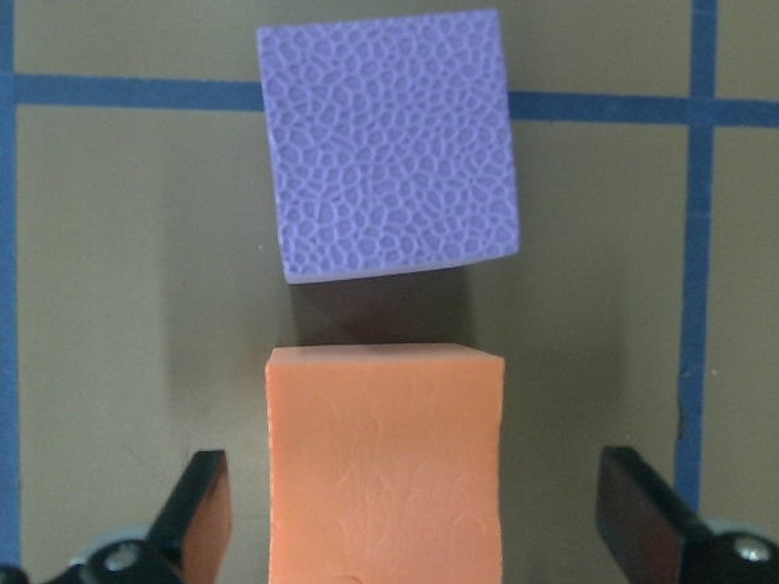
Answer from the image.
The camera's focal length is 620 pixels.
up or down in the cam view to aim at the orange block at (386, 430)
1) up
2) down
1
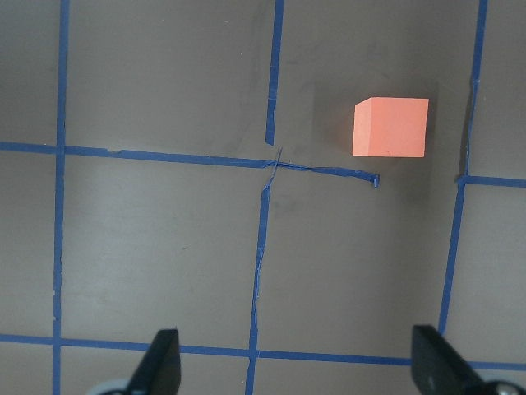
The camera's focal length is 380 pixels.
up or down in the cam view to aim at the orange block
1) down
2) up
2
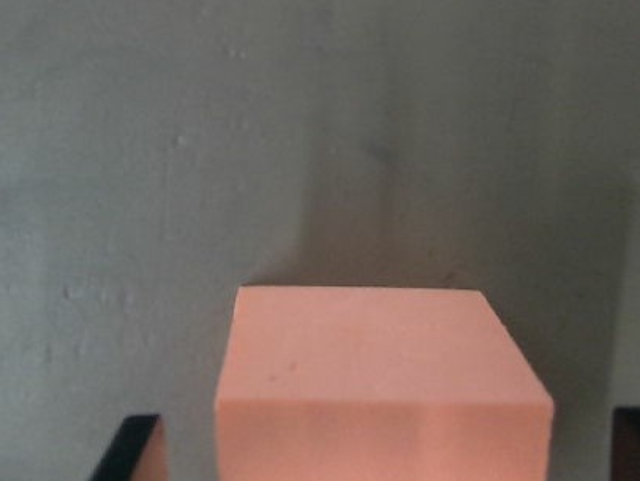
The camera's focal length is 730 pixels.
up or down in the cam view to aim at the orange block
1) down
2) up
2
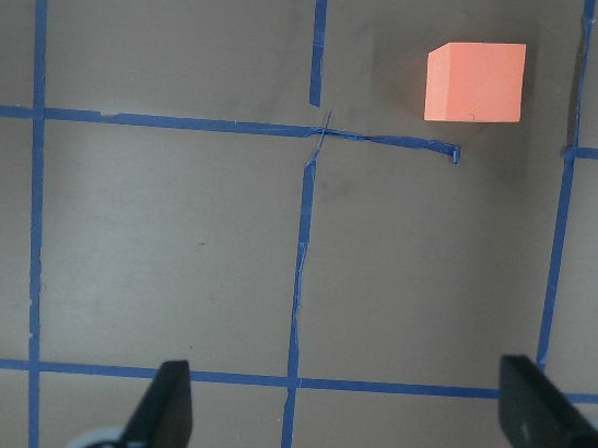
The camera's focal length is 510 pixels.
up or down in the cam view to aim at the orange block
1) down
2) up
2
